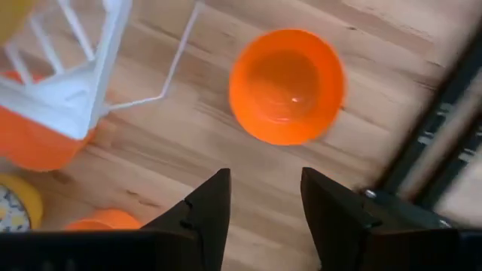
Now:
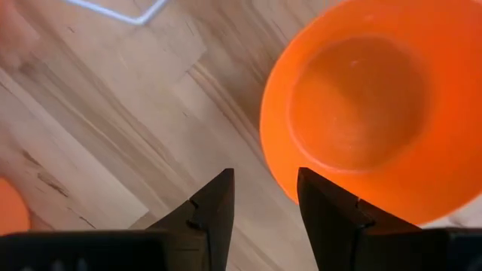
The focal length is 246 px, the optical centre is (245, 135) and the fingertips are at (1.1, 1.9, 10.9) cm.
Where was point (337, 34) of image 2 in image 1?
[260, 56]
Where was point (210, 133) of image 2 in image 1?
[219, 134]
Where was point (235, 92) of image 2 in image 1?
[224, 108]
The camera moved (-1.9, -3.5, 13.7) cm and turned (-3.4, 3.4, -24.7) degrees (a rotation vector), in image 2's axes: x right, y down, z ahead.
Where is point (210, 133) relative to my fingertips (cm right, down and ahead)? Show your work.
In image 1: (219, 134)
Lens distortion: small
Without the rotation = (219, 134) rotated by (3.4, -3.4, 24.7) degrees = (210, 106)
Parallax in y = 106 - 133 = -27 px
Pixels from centre = 106 - 135 = -29 px
Depth = (focal length · move down - pixels from centre · move ahead) / parallax = (246 · (-3.5) - (-29) · 13.7) / (-27) = (-861 - (-397.3)) / (-27) = -463.7 / (-27) = 17.2 cm
Right of the camera = (x - centre x) · depth / focal length = (210 - 245) · 17.2 / 246 = -2.4 cm
Down from the camera = (y - centre y) · depth / focal length = (133 - 135) · 17.2 / 246 = -0.1 cm
Offset = (right, down, depth) - fingertips = (-2.4, -0.1, 17.2) - (1.1, 1.9, 10.9) = (-3.5, -2.0, 6.3) cm
Between the fingers? no
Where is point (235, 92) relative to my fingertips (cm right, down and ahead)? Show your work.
In image 1: (224, 108)
Lens distortion: small
Without the rotation = (224, 108) rotated by (3.4, -3.4, 24.7) degrees = (226, 84)
Parallax in x = 226 - 235 = -9 px, too small to triangulate
Estimated depth ≈ 16.5 cm
Right of the camera = (x - centre x) · depth / focal length = (235 - 245) · 16.5 / 246 = -0.7 cm
Down from the camera = (y - centre y) · depth / focal length = (92 - 135) · 16.5 / 246 = -2.9 cm
Offset = (right, down, depth) - fingertips = (-0.7, -2.9, 16.5) - (1.1, 1.9, 10.9) = (-1.8, -4.8, 5.6) cm
Between the fingers? no
